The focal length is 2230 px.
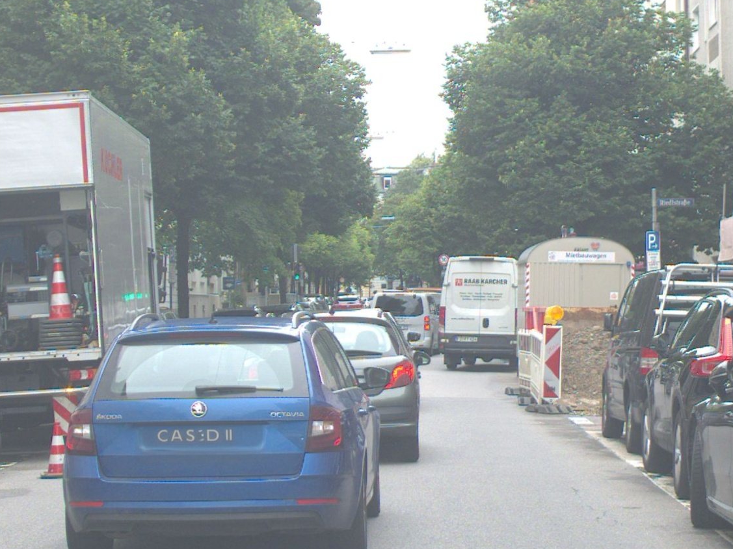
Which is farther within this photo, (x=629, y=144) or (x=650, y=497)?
(x=629, y=144)

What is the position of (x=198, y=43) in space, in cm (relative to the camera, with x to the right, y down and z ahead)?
(-307, -419, 4065)

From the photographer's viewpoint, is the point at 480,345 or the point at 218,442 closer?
the point at 218,442

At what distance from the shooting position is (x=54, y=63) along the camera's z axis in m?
41.6

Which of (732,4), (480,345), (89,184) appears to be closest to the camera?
(89,184)

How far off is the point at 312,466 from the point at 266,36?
31.5m

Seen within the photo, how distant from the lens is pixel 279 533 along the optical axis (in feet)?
39.6

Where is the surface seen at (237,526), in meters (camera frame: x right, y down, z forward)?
(-0.70, 1.35, 12.01)

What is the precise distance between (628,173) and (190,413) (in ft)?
149

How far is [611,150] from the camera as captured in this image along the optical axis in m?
56.3

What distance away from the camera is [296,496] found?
11949 millimetres

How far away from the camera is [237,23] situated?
45.3 meters

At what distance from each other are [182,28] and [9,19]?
381 cm

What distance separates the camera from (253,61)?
139 ft

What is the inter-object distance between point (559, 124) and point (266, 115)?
44.5 ft

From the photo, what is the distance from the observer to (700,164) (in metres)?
57.8

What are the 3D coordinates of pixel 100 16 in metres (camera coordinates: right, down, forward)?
(-4.92, -4.75, 41.26)

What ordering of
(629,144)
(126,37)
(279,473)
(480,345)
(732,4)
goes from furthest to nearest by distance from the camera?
(732,4), (629,144), (480,345), (126,37), (279,473)

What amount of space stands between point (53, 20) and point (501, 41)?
68.5 feet

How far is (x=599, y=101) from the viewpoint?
191 feet

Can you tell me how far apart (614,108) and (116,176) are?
113ft

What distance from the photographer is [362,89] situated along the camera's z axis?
54163 millimetres

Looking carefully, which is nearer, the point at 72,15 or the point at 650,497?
the point at 650,497
